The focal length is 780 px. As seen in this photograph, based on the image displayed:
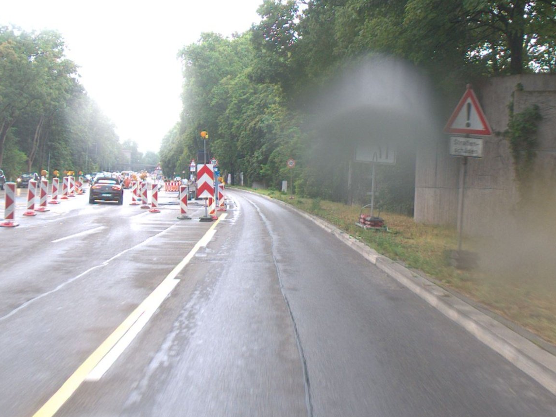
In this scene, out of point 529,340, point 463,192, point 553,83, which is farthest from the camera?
point 463,192

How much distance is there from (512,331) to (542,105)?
46.5 feet

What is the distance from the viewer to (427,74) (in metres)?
23.0

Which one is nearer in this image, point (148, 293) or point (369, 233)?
point (148, 293)

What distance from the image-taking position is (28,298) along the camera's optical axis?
9.95m

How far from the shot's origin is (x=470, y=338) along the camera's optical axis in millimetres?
7900

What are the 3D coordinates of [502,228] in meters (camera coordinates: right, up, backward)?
(6.18, -0.54, -21.49)

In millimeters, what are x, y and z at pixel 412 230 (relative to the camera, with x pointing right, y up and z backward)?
(3880, -602, -22657)

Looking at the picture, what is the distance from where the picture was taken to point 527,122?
66.2ft

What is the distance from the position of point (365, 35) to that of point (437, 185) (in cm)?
538

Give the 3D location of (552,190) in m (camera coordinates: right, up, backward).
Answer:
(7.07, 0.45, -20.03)

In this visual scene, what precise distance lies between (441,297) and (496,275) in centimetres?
184

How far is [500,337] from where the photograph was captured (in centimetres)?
739

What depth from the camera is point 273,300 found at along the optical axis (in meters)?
10.0

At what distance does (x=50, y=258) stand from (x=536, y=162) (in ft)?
40.9

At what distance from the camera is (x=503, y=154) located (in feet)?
70.5

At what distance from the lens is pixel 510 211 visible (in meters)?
20.6

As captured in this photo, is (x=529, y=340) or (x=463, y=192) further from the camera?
(x=463, y=192)

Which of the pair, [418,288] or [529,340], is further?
[418,288]

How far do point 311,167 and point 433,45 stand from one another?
41439 mm

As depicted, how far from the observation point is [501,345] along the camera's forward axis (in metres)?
7.30

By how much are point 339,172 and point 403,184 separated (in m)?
27.2

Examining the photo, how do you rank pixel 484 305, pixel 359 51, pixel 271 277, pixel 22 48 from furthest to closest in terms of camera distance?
pixel 22 48, pixel 359 51, pixel 271 277, pixel 484 305
